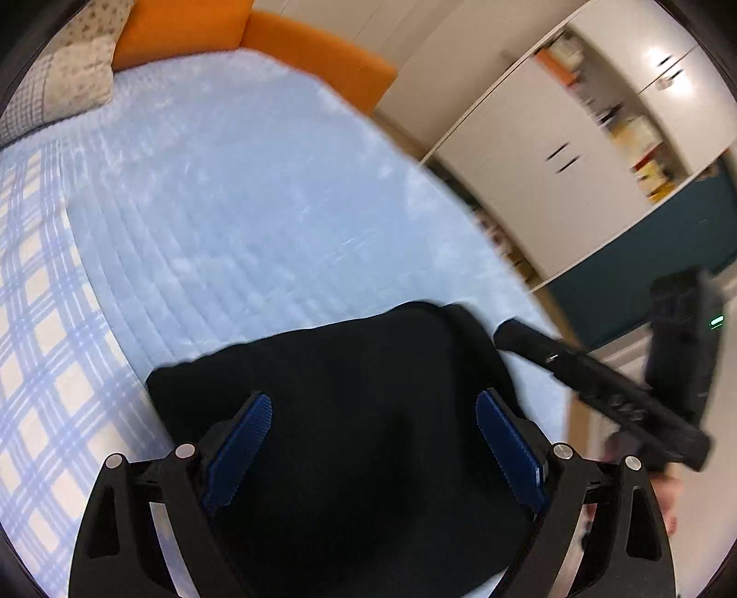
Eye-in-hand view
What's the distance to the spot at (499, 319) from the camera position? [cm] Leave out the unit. 32.2
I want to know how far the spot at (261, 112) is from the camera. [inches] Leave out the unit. 12.0
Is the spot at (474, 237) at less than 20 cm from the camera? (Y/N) N
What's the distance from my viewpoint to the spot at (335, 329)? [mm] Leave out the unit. 201
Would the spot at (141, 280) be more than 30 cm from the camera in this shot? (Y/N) N
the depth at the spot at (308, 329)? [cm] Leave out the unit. 19.3
